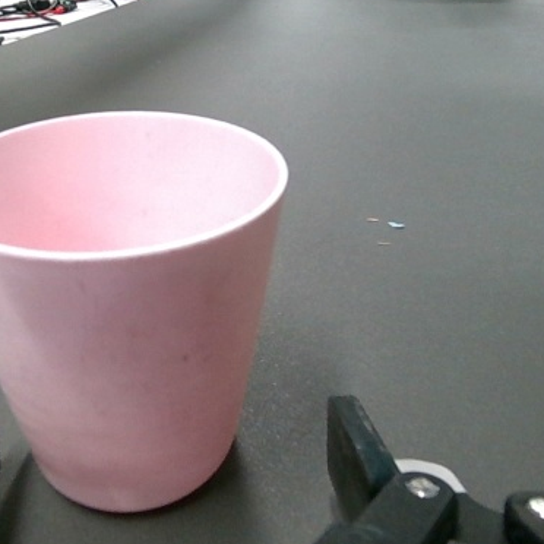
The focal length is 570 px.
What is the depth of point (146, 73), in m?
0.524
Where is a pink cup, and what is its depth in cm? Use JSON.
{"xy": [106, 237], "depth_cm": 16.3}
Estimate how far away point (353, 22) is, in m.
0.763
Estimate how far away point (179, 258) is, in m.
0.095
